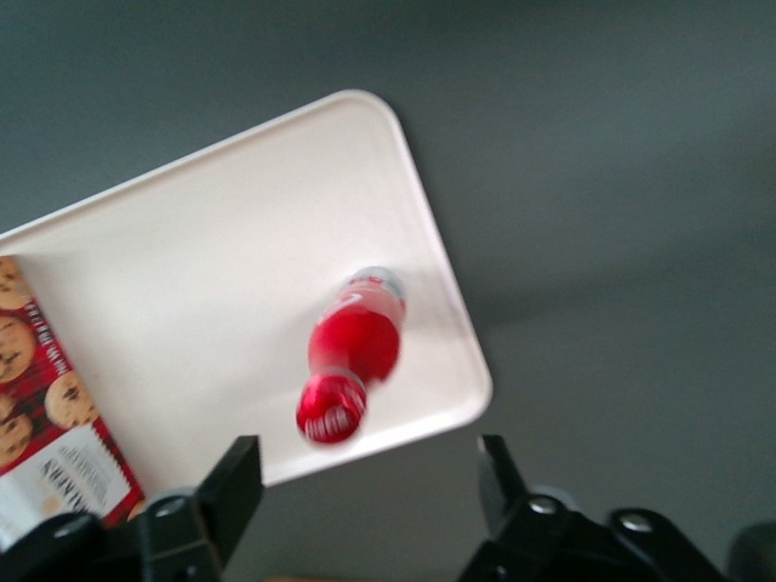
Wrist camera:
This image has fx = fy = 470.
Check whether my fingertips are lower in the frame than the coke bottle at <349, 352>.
yes

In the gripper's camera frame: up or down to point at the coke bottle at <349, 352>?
up

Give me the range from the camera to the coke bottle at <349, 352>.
22.5 cm

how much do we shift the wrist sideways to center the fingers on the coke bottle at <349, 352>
left: 1.2 cm

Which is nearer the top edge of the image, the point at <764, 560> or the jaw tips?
the jaw tips

